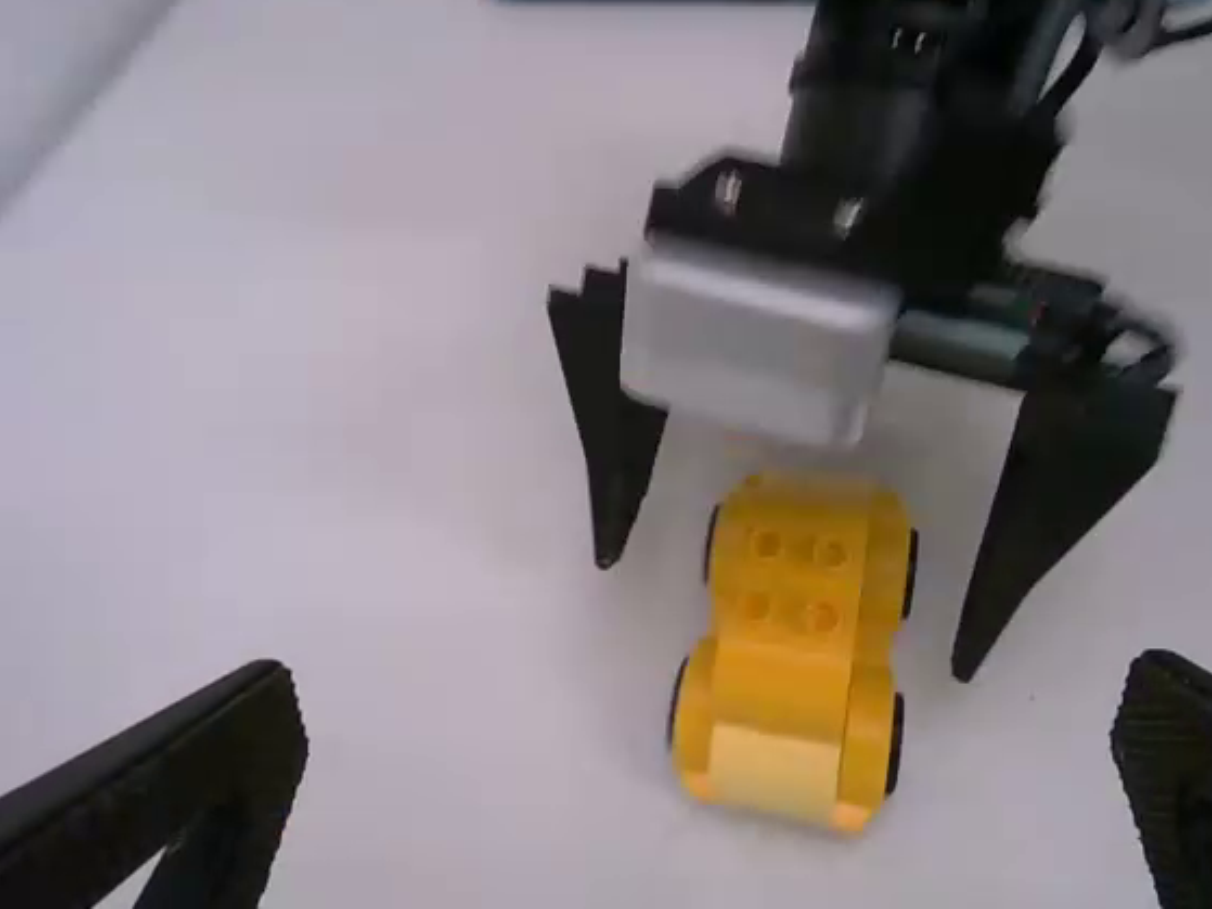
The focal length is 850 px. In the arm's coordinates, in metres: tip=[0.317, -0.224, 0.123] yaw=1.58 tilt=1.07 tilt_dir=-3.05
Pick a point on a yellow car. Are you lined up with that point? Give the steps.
Yellow car: at (788, 708)
Spot straight below the gripper: (807, 860)
Offset right in the picture ≈ 0.000 m
Offset up in the picture ≈ 0.028 m
Picture right, in the arm's axes = (cos(yaw), sin(yaw)) = (cos(1.58), sin(1.58)) = (-0.009, 1.000)
Picture up, in the arm's axes = (-sin(yaw), cos(yaw)) = (-1.000, -0.009)
Move = offset right * picture right + offset up * picture up = 0.000 * (-0.009, 1.000) + 0.028 * (-1.000, -0.009) = (-0.028, 0.000) m
Target = tip + move = (0.317, -0.224) + (-0.028, 0.000) = (0.289, -0.224) m
Length of the move = sqrt((-0.028)^2 + 0.000^2) = 0.028 m
Lined up (within 0.02 m)? 0.028 >= 0.02, so no
